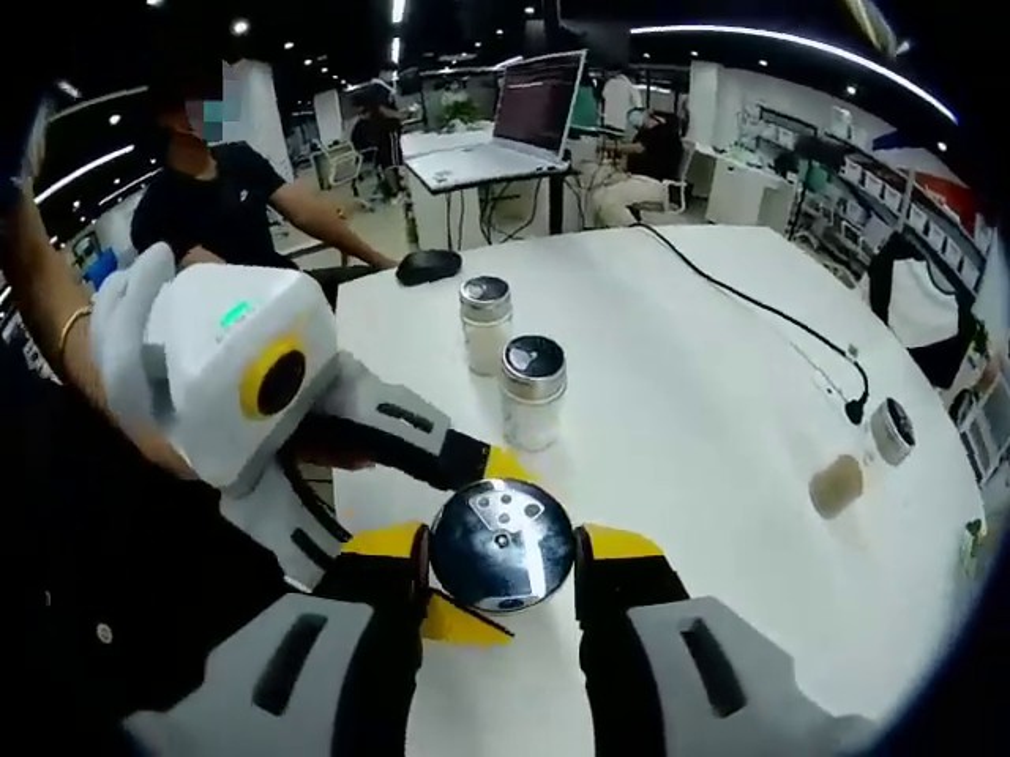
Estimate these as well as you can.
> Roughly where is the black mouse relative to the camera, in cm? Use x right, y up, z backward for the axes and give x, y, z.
(-11.4, 15.9, -45.4)
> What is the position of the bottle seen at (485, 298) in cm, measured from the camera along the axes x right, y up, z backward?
(-1.3, 6.5, -27.0)
